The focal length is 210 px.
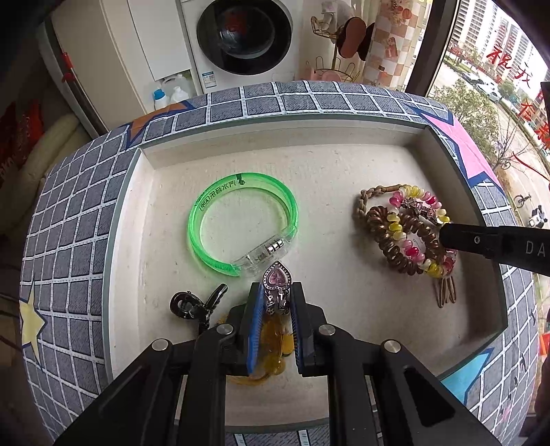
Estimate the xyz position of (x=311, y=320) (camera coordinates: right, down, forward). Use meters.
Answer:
(0.015, 0.036, 0.084)

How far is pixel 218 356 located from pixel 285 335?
6.0 cm

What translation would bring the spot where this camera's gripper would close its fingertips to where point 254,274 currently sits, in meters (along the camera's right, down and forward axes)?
(-0.014, -0.009, 0.002)

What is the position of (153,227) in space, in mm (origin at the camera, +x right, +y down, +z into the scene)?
(-103, -6, 154)

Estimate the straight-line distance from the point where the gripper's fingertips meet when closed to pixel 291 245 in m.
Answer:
0.03

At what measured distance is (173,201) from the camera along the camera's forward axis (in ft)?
0.54

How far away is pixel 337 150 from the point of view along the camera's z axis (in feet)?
0.59

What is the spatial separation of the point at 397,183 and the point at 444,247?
75 millimetres

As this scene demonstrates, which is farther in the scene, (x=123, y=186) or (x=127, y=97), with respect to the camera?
(x=127, y=97)

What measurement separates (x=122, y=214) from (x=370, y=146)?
230mm

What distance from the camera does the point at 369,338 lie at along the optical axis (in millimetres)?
117

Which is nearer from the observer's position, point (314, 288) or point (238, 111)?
point (314, 288)

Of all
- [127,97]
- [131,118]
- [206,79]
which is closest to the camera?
[127,97]

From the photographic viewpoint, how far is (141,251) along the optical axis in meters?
0.15

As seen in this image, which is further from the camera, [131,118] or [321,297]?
[131,118]

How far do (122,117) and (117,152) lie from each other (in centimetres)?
86.3

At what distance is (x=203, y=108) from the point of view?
21.7 centimetres

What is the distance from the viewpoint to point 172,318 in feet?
0.41

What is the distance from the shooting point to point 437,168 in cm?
16.1

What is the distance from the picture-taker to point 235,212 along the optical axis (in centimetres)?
15.5

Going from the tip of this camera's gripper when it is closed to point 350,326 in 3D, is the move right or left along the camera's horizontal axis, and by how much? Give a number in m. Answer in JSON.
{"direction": "right", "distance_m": 0.047}

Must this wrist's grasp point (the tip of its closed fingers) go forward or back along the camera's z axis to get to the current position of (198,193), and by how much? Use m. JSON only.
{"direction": "forward", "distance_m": 0.034}

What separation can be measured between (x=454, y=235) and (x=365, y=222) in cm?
6.8

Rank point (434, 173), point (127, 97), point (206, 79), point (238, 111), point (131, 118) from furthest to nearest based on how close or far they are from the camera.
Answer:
point (206, 79) → point (131, 118) → point (127, 97) → point (238, 111) → point (434, 173)

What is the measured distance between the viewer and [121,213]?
13.1cm

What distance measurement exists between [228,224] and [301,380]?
119 mm

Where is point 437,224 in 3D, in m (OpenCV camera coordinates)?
(0.123, -0.007, 0.129)
